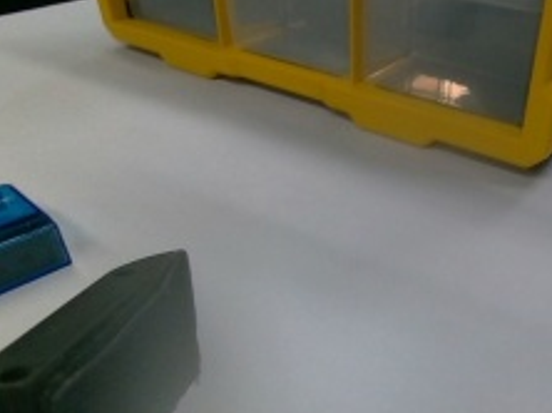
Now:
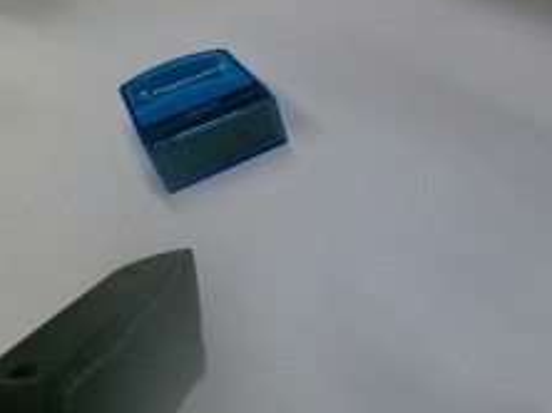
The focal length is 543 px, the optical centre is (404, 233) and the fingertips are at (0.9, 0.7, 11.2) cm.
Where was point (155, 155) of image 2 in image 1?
out of view
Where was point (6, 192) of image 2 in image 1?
out of view
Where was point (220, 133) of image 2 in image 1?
out of view
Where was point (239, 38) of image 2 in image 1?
[26, 173]
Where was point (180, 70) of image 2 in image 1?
out of view
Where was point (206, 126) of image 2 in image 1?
out of view
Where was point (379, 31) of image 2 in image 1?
[168, 163]
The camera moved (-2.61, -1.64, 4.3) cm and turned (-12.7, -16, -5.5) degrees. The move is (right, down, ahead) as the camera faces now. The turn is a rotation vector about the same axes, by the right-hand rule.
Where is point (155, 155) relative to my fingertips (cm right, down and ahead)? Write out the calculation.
Match in image 1: out of view, so can't triangulate
Estimated depth: about 19.2 cm
Right of the camera = (x - centre x) * depth / focal length = (155 - 404) * 19.2 / 543 = -8.8 cm
Down from the camera = (y - centre y) * depth / focal length = (155 - 233) * 19.2 / 543 = -2.8 cm
From the fingertips = (right, down, depth) - fingertips = (-8.8, -2.8, 19.2) - (0.9, 0.7, 11.2) = (-9.7, -3.5, 8.0) cm
Would the fingertips close on that exact spot? no
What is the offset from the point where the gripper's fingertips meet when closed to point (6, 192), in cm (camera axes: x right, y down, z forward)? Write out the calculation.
Match in image 1: out of view, so can't triangulate
Estimated depth: about 20.9 cm
Right of the camera: about -15.5 cm
Down from the camera: about -1.6 cm
From the fingertips = (right, down, depth) - fingertips = (-15.5, -1.6, 20.9) - (0.9, 0.7, 11.2) = (-16.4, -2.3, 9.7) cm
Would the fingertips close on that exact spot? no
